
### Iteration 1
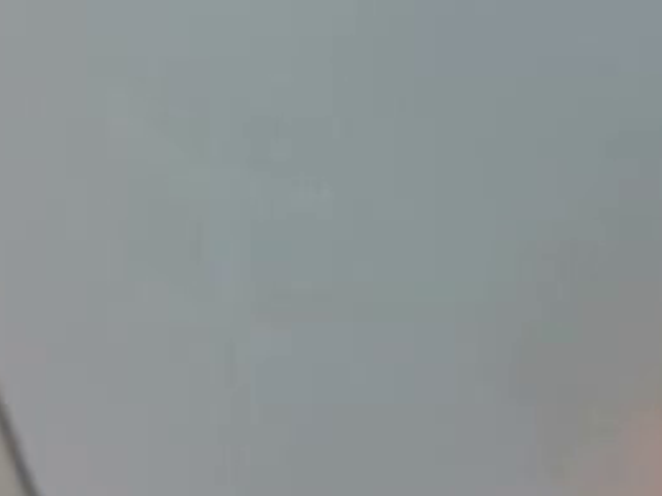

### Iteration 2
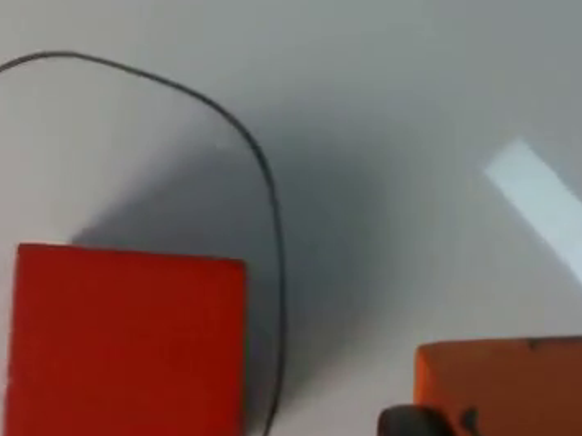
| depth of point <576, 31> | 27.9 cm |
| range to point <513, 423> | 11.9 cm |
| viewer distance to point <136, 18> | 27.5 cm |
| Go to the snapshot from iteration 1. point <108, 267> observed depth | 19.3 cm |

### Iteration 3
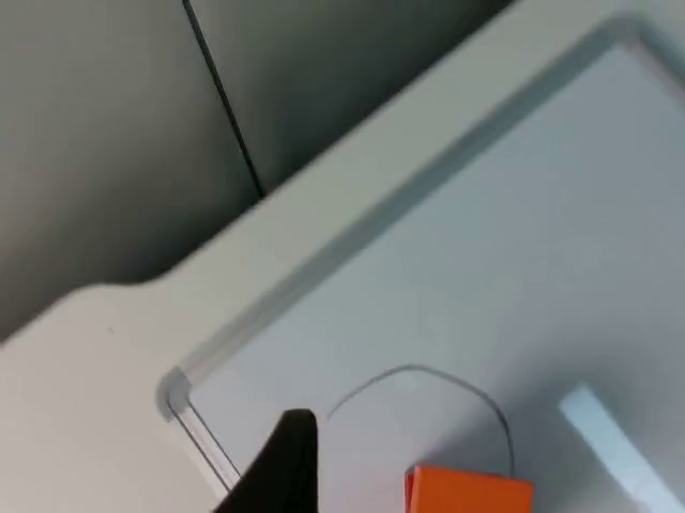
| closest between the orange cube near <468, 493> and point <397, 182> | the orange cube near <468, 493> |
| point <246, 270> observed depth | 41.4 cm |
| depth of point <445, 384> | 39.0 cm |
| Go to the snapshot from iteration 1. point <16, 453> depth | 19.8 cm |
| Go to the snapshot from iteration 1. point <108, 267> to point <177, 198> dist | 1.2 cm |
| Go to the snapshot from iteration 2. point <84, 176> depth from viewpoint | 27.1 cm |
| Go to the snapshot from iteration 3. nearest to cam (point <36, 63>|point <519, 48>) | point <36, 63> |
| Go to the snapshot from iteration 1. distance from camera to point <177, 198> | 19.2 cm |
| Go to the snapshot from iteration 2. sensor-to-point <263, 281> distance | 27.0 cm |
